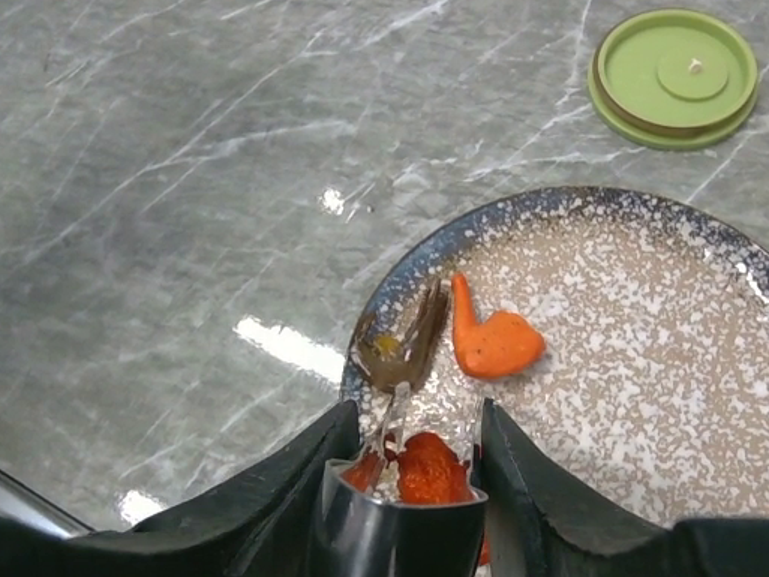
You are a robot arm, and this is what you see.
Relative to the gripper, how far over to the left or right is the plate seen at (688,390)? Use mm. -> Right: 144 mm.
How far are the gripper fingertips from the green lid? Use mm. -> 360 mm.
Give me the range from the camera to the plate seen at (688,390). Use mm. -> 327 mm.
